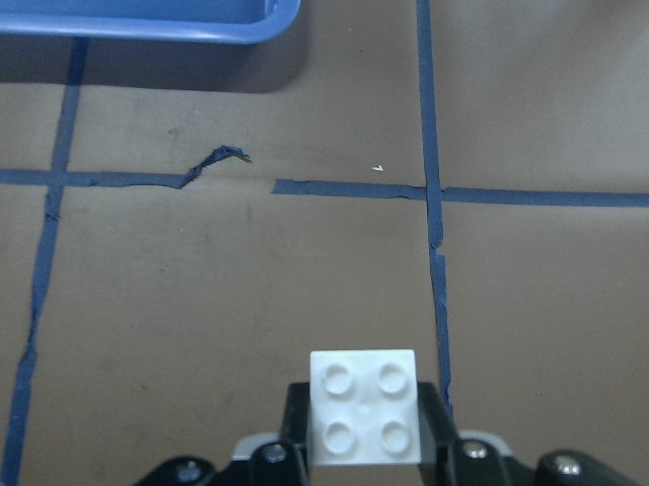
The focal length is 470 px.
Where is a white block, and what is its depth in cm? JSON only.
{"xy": [363, 390], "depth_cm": 13.7}
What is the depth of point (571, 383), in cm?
28.2
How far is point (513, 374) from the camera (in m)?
0.281
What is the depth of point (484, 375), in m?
0.280
